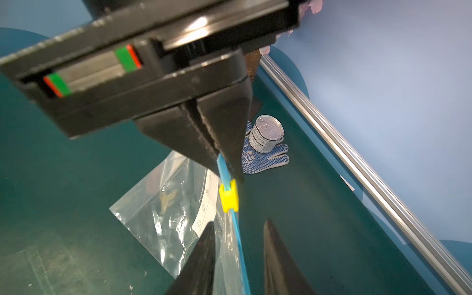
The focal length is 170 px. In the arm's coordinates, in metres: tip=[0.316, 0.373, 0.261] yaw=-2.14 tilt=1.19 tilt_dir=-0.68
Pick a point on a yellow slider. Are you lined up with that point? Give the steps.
Yellow slider: at (228, 199)
Where the gripper would land if lowered vertically: (195, 270)
Offset right in the picture ≈ -0.009 m, ignoring height (the point only appears right of the landing spot because of the viewpoint)
Offset up in the picture ≈ 0.012 m
Picture right, in the arm's axes = (cos(yaw), sin(yaw)) = (cos(-2.14), sin(-2.14)) = (-0.539, -0.842)
Picture up, in the arm's axes = (-sin(yaw), cos(yaw)) = (0.842, -0.539)
Move = offset right × picture right + offset up × picture up = -0.009 × (-0.539, -0.842) + 0.012 × (0.842, -0.539) = (0.015, 0.001) m
Goal = tip + move = (0.316, 0.373) + (0.015, 0.001) = (0.331, 0.374) m
Length of the move = √(0.015² + 0.001²) = 0.015 m
Lined up (within 0.02 m)? 0.015 < 0.02, so yes
